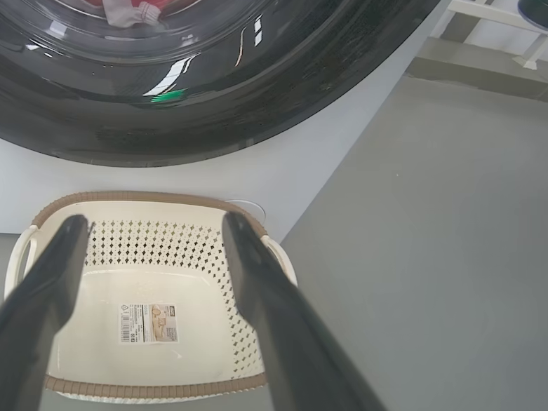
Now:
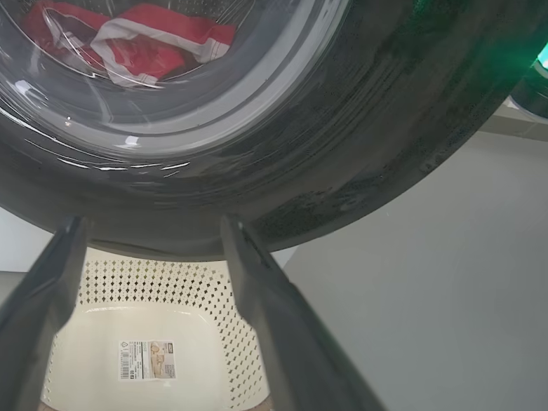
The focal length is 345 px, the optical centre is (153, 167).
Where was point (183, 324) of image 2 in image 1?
[185, 286]
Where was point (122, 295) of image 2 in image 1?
[122, 257]
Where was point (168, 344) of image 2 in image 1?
[170, 307]
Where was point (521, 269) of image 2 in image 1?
[532, 233]
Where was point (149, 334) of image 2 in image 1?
[150, 296]
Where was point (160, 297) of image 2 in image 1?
[161, 259]
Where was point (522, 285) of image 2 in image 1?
[532, 249]
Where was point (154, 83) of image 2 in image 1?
[157, 18]
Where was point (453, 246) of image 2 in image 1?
[464, 209]
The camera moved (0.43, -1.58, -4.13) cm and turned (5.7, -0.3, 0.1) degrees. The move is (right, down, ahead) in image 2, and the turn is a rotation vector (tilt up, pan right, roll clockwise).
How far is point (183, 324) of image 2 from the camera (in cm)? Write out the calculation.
Same point in image 1: (185, 286)
Lens distortion: small
Without the rotation = (185, 286) rotated by (-5.7, 0.3, -0.1) degrees = (188, 326)
Parallax in x = 188 - 183 = 5 px, too small to triangulate
Estimated depth: about 53.6 cm
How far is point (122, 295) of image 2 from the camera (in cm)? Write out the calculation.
Same point in image 1: (122, 257)
Lens distortion: small
Without the rotation = (122, 257) rotated by (-5.7, 0.3, -0.1) degrees = (123, 295)
Parallax in x = 123 - 122 = 1 px, too small to triangulate
Estimated depth: about 54.5 cm
